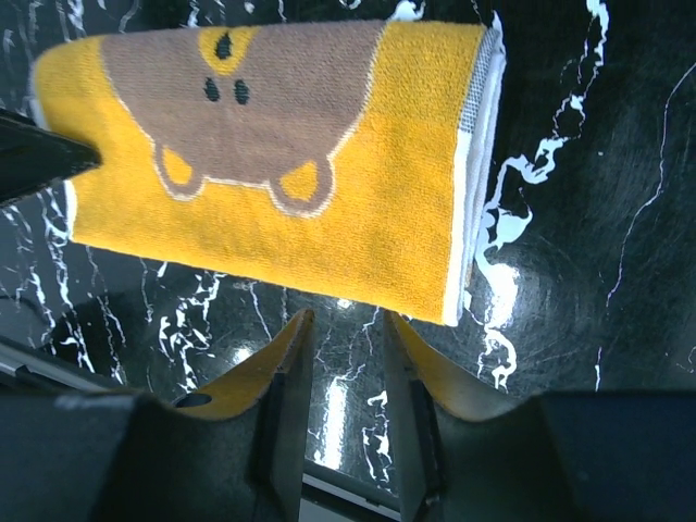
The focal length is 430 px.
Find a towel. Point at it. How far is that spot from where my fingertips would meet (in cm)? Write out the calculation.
Where the fingertips would meet: at (347, 321), depth ~ 14.9 cm
Towel: at (302, 157), depth ~ 21.1 cm
Ahead = object depth - fingertip depth = 21.1 - 14.9 = 6.2 cm
Right of the fingertips ~ -2.3 cm
Down from the fingertips ~ -7.3 cm
Straight-line distance = sqrt(ahead**2 + right**2 + down**2) = sqrt(6.2**2 + (-2.3)**2 + (-7.3)**2) = 9.8 cm
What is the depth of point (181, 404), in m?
0.073
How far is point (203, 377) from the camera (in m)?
0.325
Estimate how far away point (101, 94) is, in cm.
23.4
